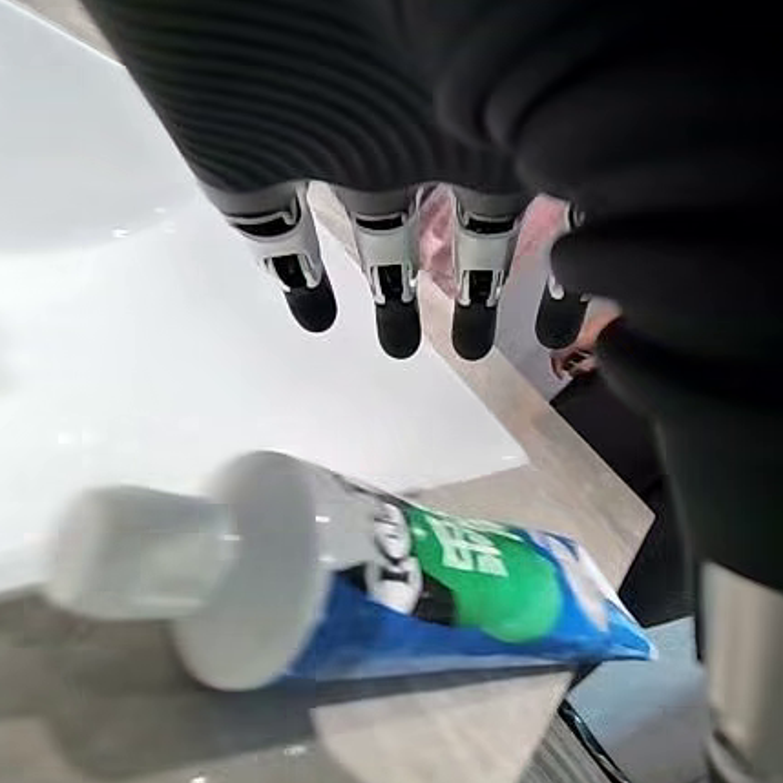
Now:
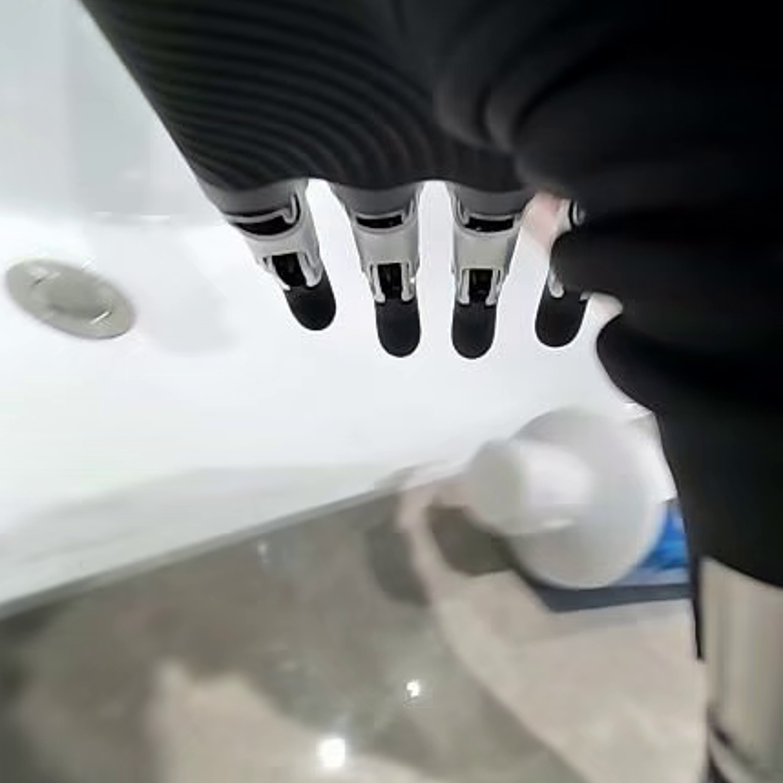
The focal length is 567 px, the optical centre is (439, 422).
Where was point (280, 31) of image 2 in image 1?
on the gripper
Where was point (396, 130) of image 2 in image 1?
on the gripper
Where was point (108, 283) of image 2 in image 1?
out of view
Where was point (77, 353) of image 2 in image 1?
out of view
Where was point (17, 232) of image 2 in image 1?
out of view
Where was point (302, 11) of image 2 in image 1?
on the gripper
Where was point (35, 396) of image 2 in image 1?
out of view
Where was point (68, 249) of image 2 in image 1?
out of view
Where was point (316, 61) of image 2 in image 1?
on the gripper
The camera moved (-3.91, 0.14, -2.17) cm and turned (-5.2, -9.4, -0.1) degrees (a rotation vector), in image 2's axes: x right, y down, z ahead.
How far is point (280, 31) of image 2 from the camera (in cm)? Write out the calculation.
Match in image 1: it moves with the camera, so can't triangulate
Depth by eye ~ 6.2 cm
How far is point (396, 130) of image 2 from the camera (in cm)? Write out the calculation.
Match in image 1: it moves with the camera, so can't triangulate
Depth by eye ~ 7.9 cm
